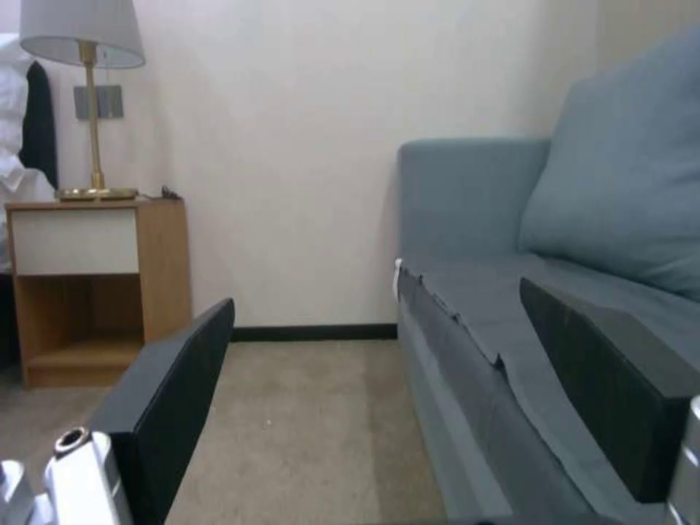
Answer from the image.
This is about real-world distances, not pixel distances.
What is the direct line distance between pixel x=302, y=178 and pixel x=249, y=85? Approximately 0.33 m.
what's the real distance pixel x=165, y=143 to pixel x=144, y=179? Roughly 0.14 m.
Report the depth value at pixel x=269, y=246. Somewhere near 1.41 m.
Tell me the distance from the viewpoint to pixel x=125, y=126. 1.35 m.
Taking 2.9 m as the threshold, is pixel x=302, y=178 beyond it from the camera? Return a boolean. False
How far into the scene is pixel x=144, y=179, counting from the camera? It's about 1.38 m away.
